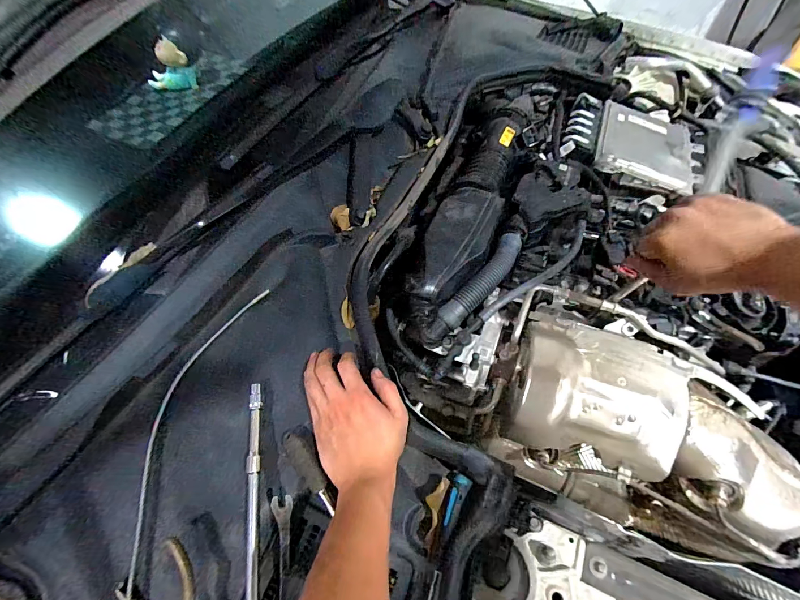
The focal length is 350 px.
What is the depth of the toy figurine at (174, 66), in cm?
58.8
